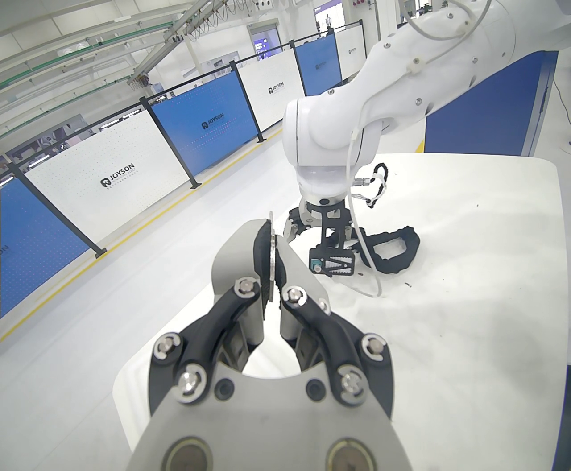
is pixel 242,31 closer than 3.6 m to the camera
No.
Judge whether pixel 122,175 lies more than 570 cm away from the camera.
No.
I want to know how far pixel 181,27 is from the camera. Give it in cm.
415.8 cm.
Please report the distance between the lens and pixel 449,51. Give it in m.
0.154 m.
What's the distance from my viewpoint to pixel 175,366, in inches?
2.7 in.
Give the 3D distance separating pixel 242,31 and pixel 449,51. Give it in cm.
640.6 cm.
